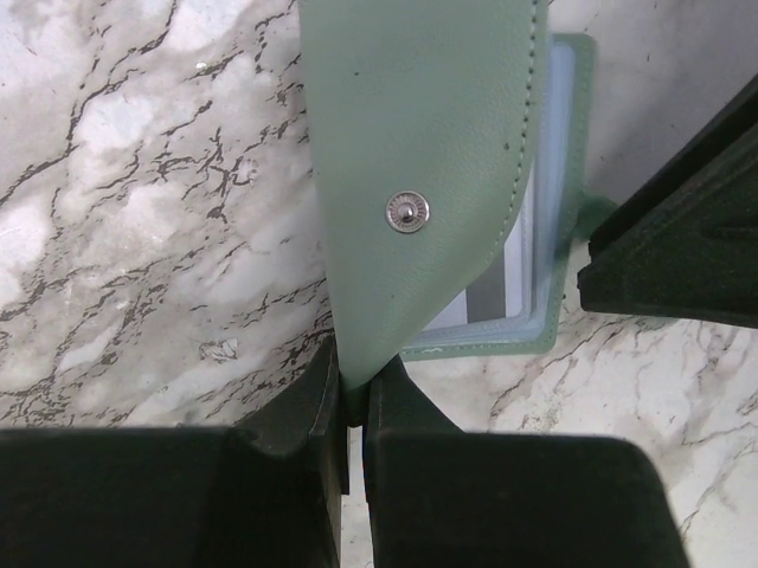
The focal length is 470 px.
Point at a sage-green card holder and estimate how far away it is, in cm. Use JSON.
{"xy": [424, 89], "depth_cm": 9.0}
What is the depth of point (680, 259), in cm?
11.8
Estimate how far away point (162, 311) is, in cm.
14.0
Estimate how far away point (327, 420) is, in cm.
8.4
